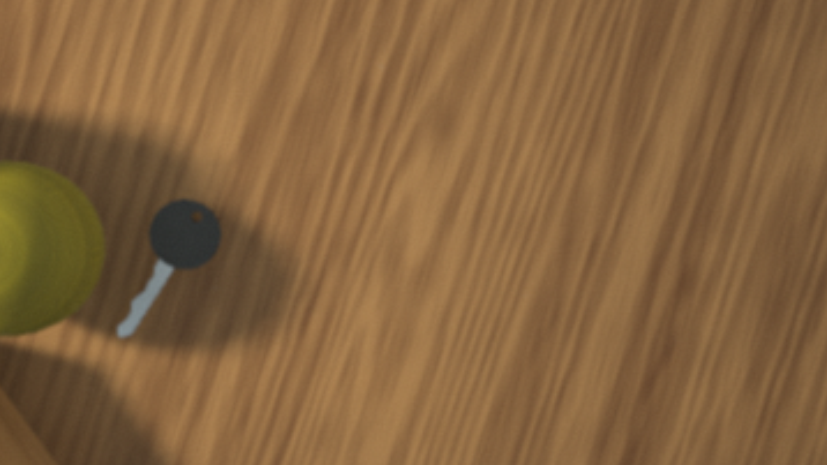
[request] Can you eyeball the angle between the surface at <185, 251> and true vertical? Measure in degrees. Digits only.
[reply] 90
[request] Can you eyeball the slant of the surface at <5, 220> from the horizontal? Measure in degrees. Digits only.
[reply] 25
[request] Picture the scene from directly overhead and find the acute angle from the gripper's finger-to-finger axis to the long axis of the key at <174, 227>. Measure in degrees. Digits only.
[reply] 71
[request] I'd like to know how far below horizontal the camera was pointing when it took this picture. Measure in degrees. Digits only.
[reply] 80
